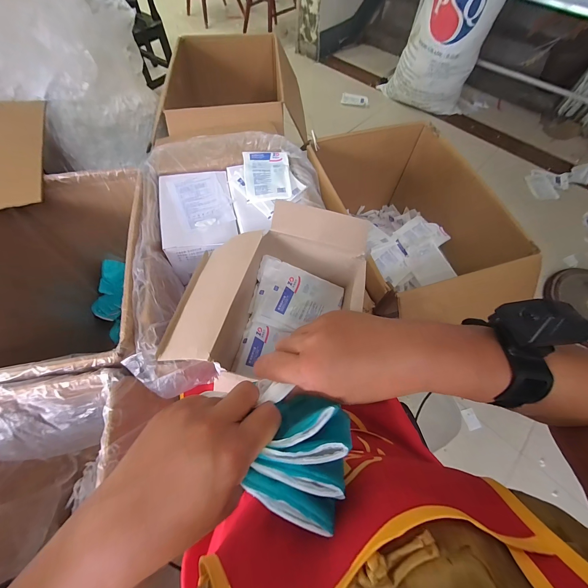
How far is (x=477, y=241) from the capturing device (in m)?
0.82

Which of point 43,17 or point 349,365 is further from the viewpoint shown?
point 43,17

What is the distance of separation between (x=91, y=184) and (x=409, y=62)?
214.6cm

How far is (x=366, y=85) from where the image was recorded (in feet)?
7.18

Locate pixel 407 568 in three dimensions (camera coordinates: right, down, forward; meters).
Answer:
(0.064, 0.156, 0.147)

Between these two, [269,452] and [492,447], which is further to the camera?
[492,447]

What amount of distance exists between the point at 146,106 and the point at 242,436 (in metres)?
1.49

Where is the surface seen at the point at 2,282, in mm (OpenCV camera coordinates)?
(-804, -32, 713)

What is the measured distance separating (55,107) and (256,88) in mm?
844

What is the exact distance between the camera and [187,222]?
682 millimetres

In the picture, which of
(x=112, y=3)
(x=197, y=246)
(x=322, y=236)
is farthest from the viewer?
(x=112, y=3)

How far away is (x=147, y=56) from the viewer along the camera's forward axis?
1975mm

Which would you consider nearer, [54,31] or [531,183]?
[54,31]

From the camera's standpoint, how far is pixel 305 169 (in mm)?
783

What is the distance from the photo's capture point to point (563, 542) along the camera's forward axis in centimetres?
15.5

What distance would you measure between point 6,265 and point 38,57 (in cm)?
76.4

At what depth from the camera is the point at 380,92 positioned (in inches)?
84.78

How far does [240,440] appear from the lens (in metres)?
0.17

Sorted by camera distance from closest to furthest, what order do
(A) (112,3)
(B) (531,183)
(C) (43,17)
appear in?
(C) (43,17) < (A) (112,3) < (B) (531,183)

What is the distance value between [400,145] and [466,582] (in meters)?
1.17

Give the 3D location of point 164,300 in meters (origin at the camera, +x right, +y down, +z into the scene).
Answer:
(-0.294, 0.014, 0.587)

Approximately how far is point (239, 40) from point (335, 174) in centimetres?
72.3

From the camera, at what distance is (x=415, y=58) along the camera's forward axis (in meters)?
1.75
